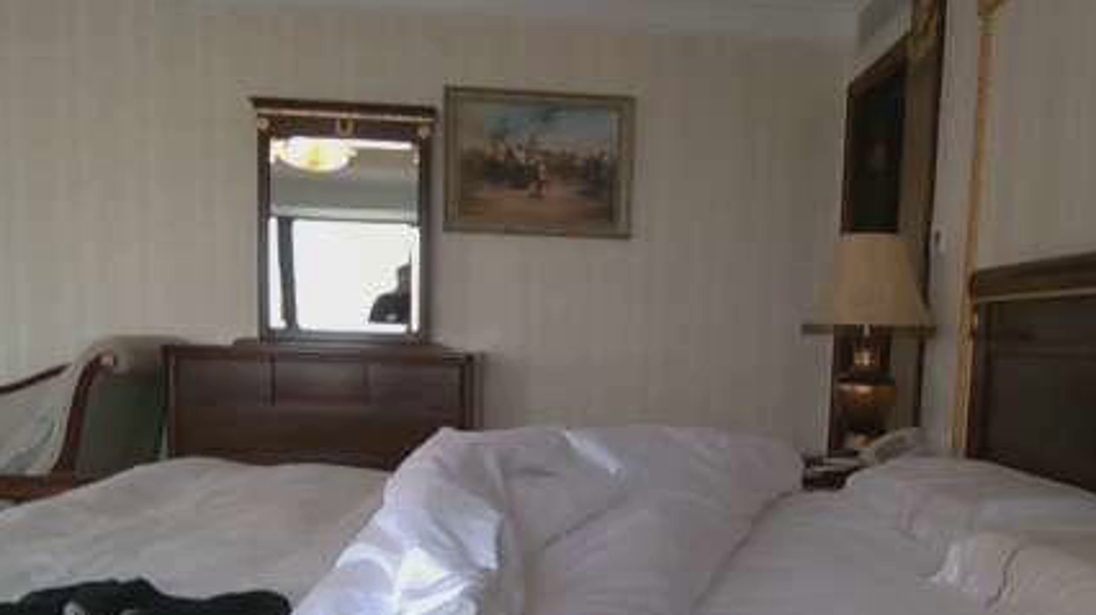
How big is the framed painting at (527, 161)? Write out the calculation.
True span: about 78.1 cm
Endpoints: (447, 159), (632, 165)
Apparent span = sqrt((632 - 447)^2 + (165 - 159)^2) = 185 px
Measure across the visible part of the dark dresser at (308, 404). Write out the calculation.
True span: about 114.3 cm
Endpoints: (167, 402), (473, 407)
Apparent span = sqrt((473 - 167)^2 + (407 - 402)^2) = 306 px
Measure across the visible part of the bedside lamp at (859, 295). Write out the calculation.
True span: about 52.6 cm
Endpoints: (841, 238), (892, 395)
Apparent span = sqrt((892 - 841)^2 + (395 - 238)^2) = 165 px
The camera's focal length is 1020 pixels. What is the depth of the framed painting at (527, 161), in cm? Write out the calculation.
Depth = focal length * true span / apparent span = 1020 * 78.1 / 185 = 430.6 cm
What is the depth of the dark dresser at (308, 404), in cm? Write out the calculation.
Depth = focal length * true span / apparent span = 1020 * 114.3 / 306 = 381.0 cm
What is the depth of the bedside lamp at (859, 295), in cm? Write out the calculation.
Depth = focal length * true span / apparent span = 1020 * 52.6 / 165 = 325.2 cm
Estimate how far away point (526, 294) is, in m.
4.384
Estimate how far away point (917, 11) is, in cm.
343.9
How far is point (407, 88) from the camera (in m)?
4.217
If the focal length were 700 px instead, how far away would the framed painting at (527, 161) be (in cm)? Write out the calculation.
Depth = focal length * true span / apparent span = 700 * 78.1 / 185 = 295.5 cm
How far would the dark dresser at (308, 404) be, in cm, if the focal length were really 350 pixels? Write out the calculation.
Depth = focal length * true span / apparent span = 350 * 114.3 / 306 = 130.7 cm
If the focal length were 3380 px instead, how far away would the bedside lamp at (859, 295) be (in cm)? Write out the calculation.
Depth = focal length * true span / apparent span = 3380 * 52.6 / 165 = 1077.5 cm
